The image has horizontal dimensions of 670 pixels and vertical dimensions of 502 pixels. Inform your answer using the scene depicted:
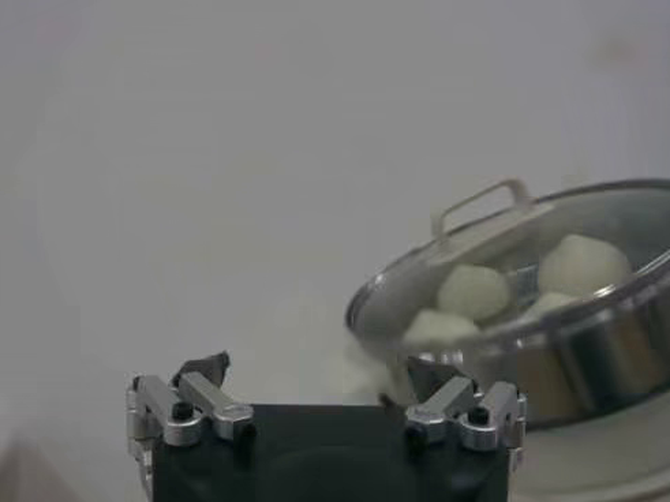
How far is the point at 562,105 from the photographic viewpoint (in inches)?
30.94

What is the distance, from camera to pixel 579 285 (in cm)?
41.4

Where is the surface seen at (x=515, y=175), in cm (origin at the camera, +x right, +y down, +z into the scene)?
(30.0, -12.7, 77.6)

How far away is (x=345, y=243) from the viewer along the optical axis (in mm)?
718

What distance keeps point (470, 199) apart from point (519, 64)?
23.6cm

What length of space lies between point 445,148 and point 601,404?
1.745 ft

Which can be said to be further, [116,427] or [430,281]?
[116,427]

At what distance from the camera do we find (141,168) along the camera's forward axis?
63.8 centimetres

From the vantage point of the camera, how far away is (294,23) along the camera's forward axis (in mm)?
674

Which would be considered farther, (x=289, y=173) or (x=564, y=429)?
(x=289, y=173)

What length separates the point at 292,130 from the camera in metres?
0.686

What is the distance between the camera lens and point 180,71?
0.642m

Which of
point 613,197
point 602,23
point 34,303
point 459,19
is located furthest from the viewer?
point 602,23

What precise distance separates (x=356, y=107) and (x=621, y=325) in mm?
523

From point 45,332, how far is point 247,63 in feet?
1.632

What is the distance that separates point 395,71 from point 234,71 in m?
0.251

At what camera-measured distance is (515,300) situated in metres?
0.467

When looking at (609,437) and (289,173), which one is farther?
(289,173)

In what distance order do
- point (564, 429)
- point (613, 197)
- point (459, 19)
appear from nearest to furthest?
1. point (564, 429)
2. point (613, 197)
3. point (459, 19)

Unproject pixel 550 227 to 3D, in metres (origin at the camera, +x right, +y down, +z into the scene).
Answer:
(0.225, -0.025, 0.487)

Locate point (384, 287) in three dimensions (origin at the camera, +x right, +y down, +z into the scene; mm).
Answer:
(51, 38, 481)

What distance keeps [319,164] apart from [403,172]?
0.448 feet

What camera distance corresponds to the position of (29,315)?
0.617 metres
